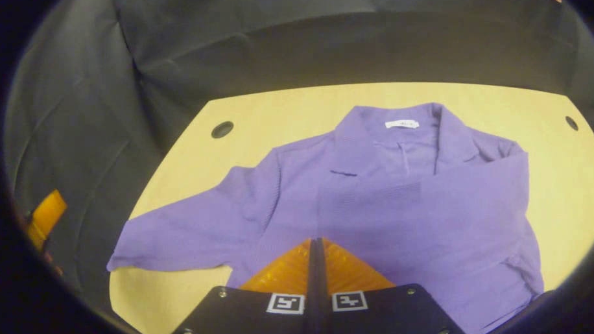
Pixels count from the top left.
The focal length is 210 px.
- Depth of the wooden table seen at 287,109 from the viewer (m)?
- 0.22 metres
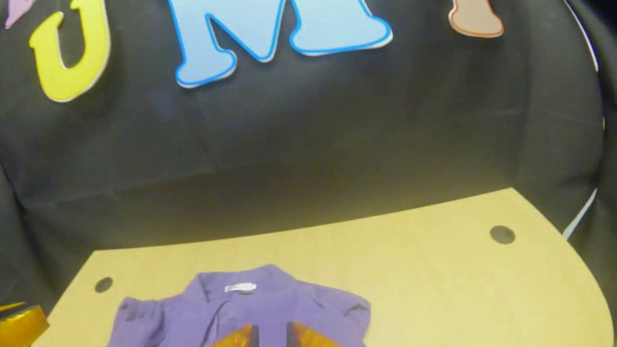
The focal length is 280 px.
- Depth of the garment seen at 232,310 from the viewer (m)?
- 0.34 metres
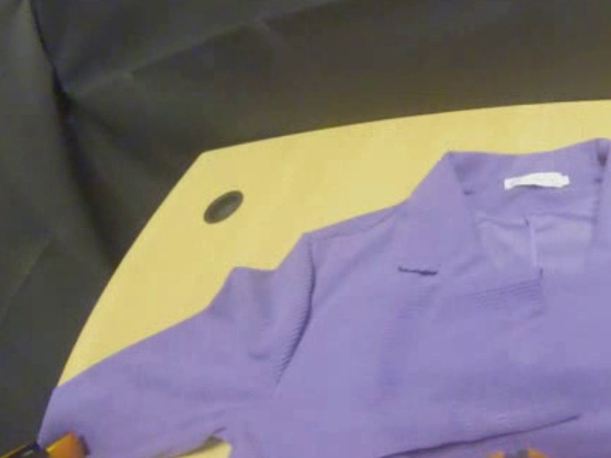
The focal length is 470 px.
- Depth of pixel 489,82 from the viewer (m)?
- 0.24 metres
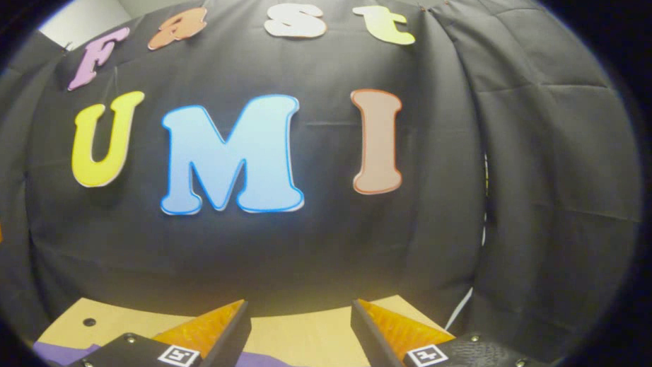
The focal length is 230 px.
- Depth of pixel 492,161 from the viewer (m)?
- 0.61 metres
